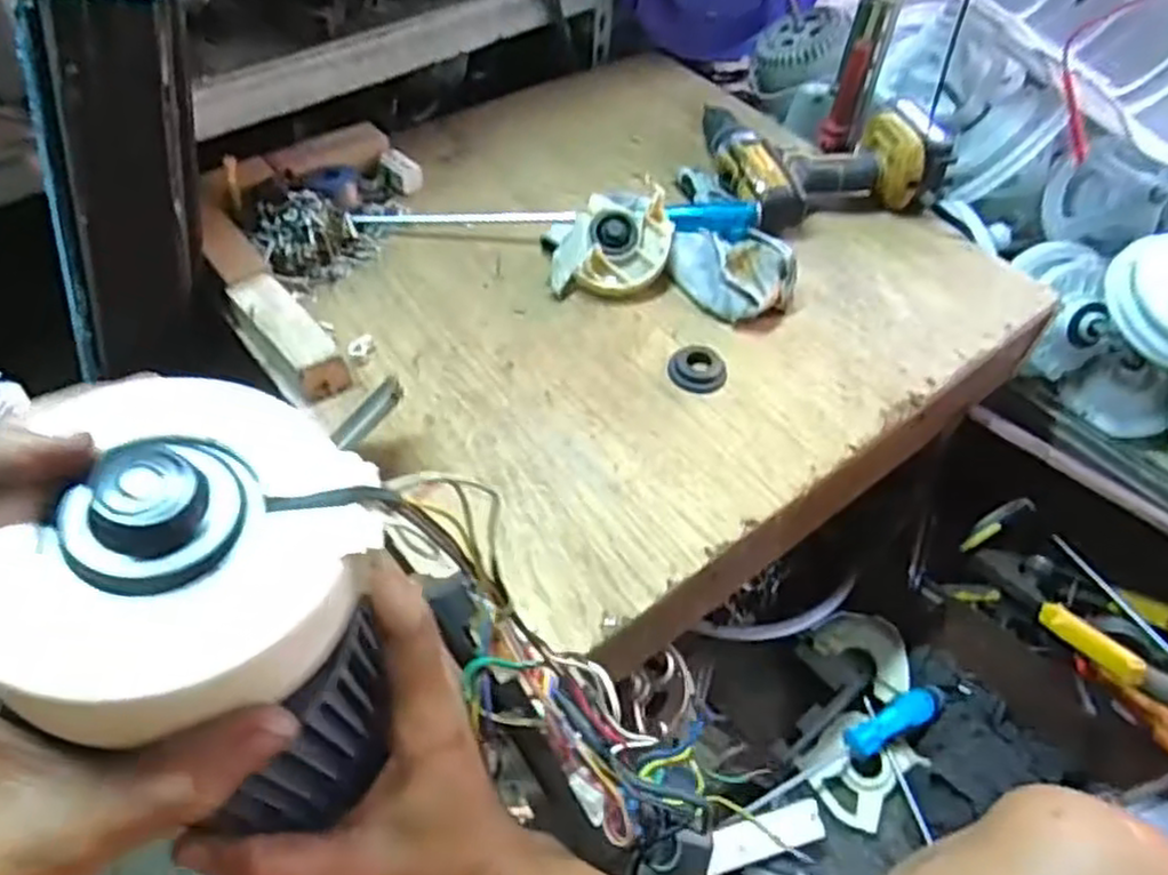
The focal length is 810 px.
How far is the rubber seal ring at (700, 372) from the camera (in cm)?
68.8
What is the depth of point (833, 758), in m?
0.776
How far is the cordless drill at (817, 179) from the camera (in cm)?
84.0
